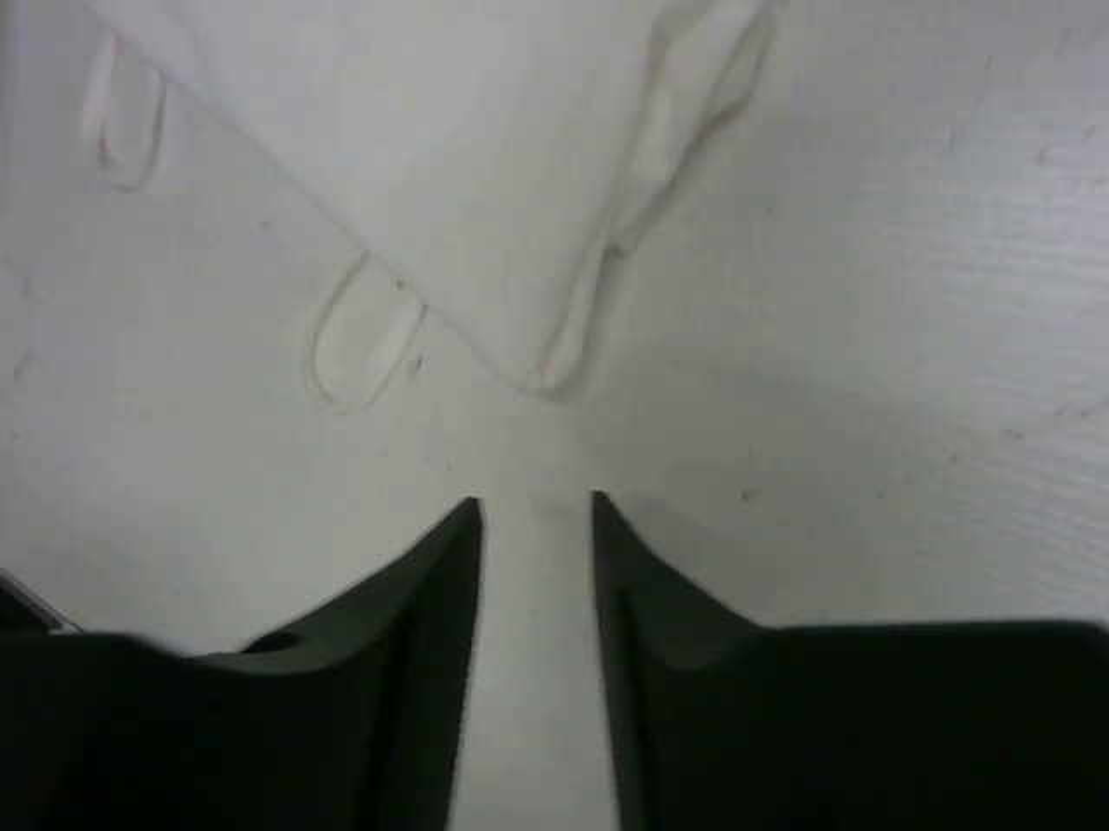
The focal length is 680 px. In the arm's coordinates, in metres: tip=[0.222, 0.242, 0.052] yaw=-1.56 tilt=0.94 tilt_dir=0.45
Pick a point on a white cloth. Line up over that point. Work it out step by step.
White cloth: at (491, 142)
Where the gripper would land: (610, 486)
Gap right in the picture ≈ -0.034 m
Gap up in the picture ≈ 0.094 m
Picture right, in the arm's axes = (cos(yaw), sin(yaw)) = (cos(-1.56), sin(-1.56)) = (0.011, -1.000)
Picture up, in the arm's axes = (-sin(yaw), cos(yaw)) = (1.000, 0.011)
Move = gap right × picture right + gap up × picture up = -0.034 × (0.011, -1.000) + 0.094 × (1.000, 0.011) = (0.094, 0.035) m
Goal = tip + move = (0.222, 0.242) + (0.094, 0.035) = (0.316, 0.277) m
Length of the move = √(0.094² + 0.035²) = 0.100 m
Already lined up (within 0.02 m)? 0.100 ≥ 0.02, so no
